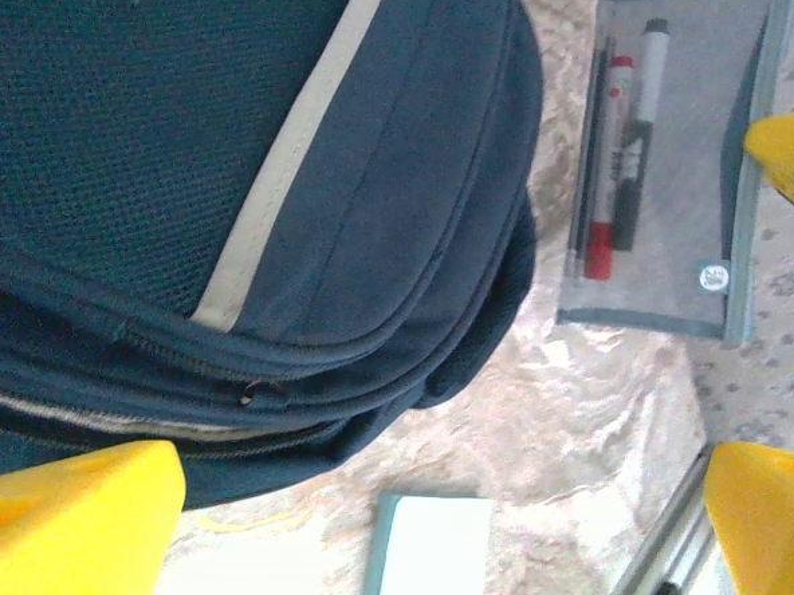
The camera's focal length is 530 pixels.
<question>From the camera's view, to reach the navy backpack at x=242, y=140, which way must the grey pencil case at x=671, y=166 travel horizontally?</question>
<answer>left</answer>
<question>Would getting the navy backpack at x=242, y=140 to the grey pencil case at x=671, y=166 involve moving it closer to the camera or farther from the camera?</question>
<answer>farther</answer>
